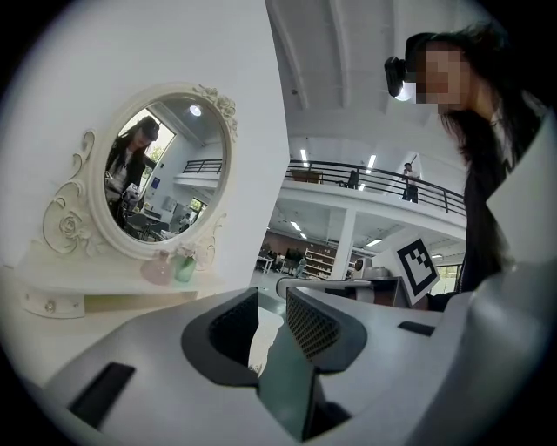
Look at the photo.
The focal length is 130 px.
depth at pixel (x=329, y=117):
339 centimeters
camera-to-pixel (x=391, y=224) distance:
255 centimeters
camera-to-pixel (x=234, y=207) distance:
68 centimeters
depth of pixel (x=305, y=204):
318 centimeters
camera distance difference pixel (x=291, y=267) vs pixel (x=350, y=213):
379 centimeters
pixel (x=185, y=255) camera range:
40 centimeters
